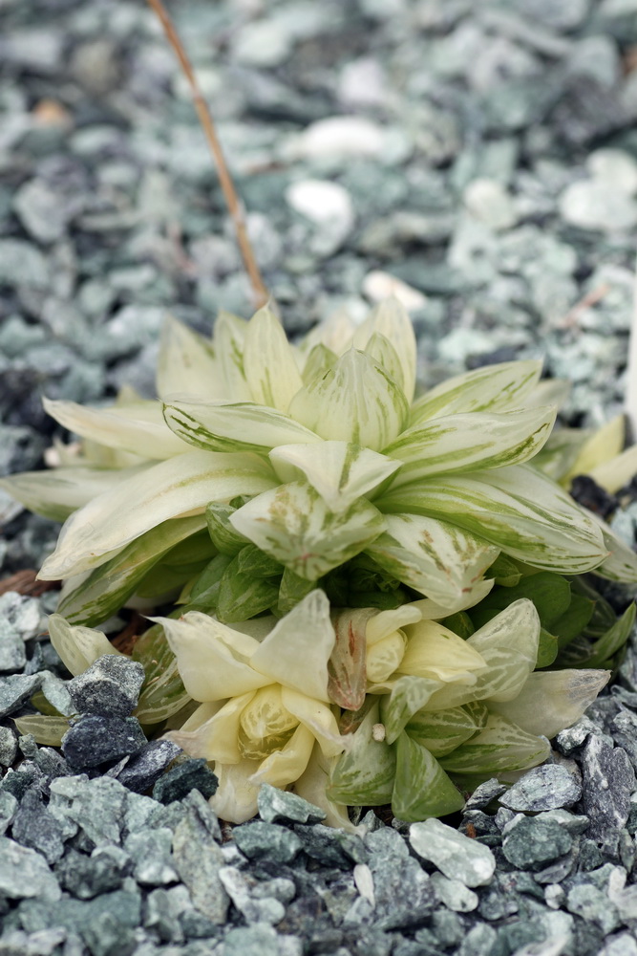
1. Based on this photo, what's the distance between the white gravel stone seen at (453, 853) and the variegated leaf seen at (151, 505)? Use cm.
About 6 centimetres apart.
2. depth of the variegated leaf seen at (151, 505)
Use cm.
Roughly 22 centimetres.
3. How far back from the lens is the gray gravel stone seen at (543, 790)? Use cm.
Maybe 22 centimetres.
